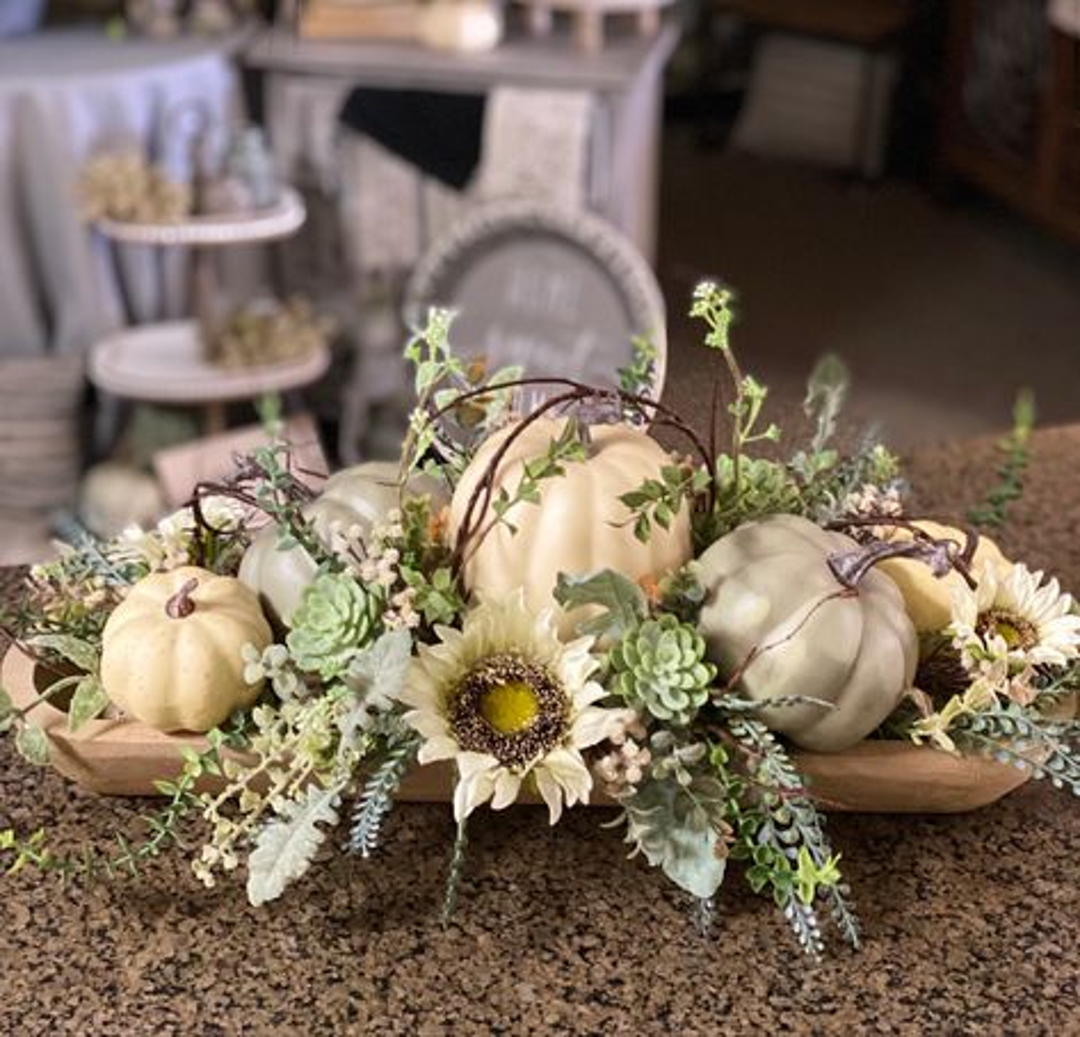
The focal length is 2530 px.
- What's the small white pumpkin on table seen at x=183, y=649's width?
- 9 cm
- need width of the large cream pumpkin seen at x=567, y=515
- 13 cm
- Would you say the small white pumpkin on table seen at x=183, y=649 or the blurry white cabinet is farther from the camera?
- the blurry white cabinet
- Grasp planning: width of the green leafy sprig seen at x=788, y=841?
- 5 cm
